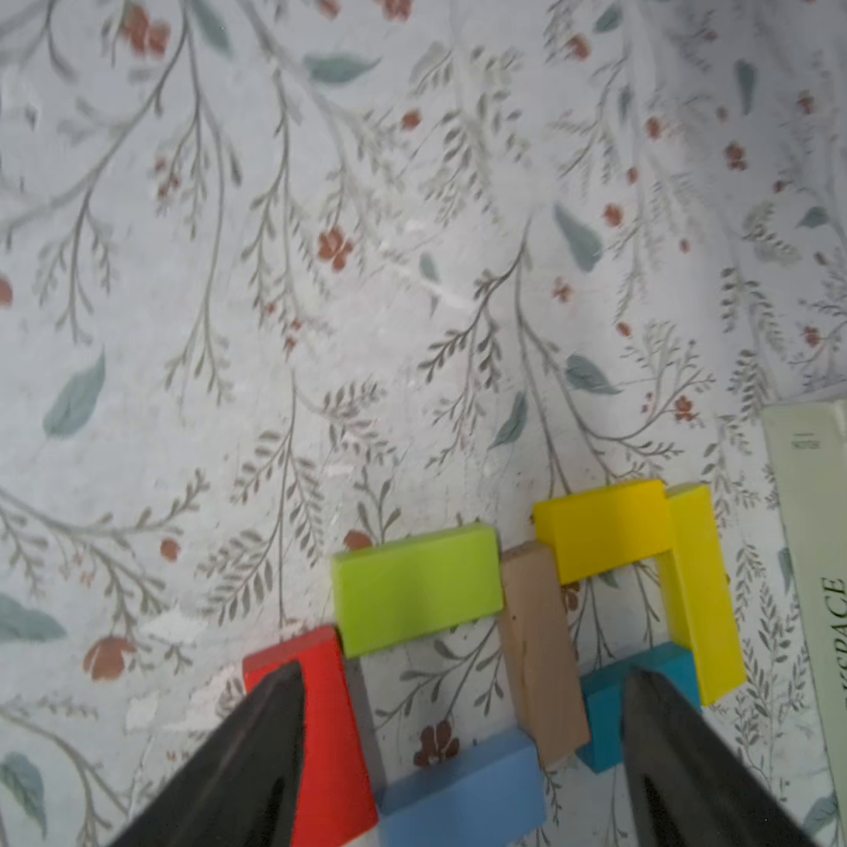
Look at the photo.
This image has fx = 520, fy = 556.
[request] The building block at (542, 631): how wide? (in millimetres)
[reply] roughly 28 millimetres
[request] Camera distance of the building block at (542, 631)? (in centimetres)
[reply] roughly 20.5 centimetres
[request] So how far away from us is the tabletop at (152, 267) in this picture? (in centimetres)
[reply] roughly 17.2 centimetres
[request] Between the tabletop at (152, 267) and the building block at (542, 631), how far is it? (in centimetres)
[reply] roughly 18.6 centimetres
